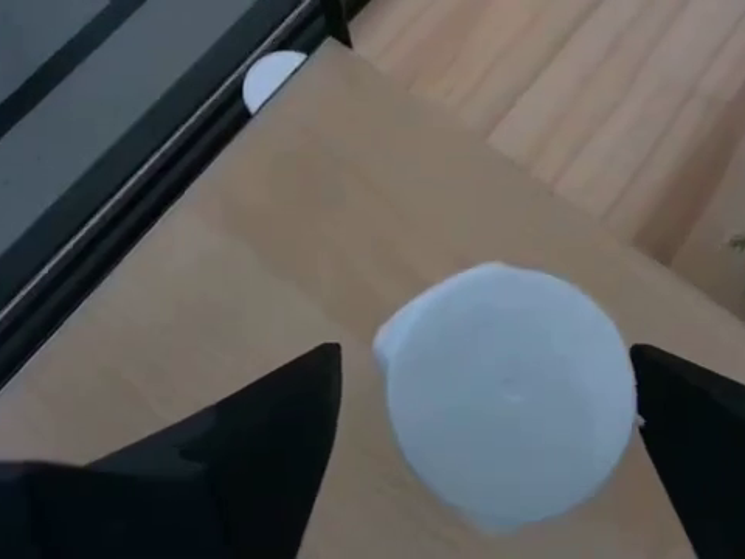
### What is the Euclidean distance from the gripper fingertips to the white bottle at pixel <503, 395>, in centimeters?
2.4 cm

